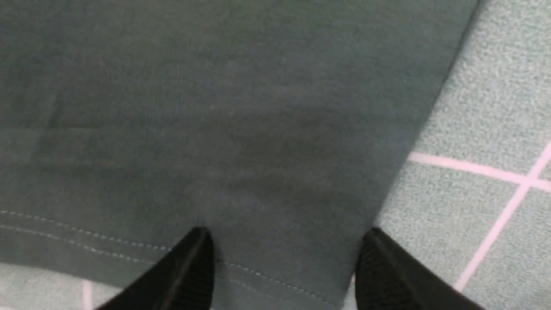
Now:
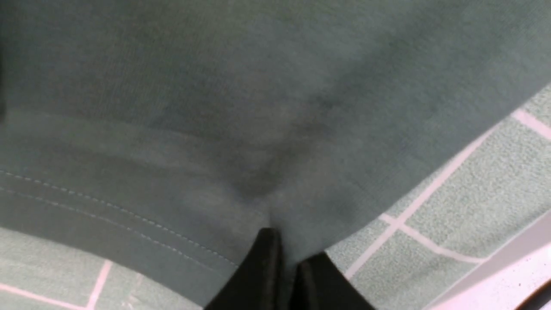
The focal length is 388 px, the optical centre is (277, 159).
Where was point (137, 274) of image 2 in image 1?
out of view
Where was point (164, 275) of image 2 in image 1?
out of view
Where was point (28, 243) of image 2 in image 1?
out of view
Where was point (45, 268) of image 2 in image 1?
out of view
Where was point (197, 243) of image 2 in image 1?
out of view
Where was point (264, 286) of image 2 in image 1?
on the gripper
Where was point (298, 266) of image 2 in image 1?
on the gripper
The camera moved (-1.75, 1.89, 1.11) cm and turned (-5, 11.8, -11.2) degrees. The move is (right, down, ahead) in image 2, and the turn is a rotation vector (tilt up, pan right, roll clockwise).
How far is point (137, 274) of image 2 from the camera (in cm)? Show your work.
Match in image 1: out of view, so can't triangulate
Depth by eye ≈ 13.1 cm
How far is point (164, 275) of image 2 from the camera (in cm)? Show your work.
Match in image 1: out of view, so can't triangulate
Depth by eye ≈ 12.8 cm
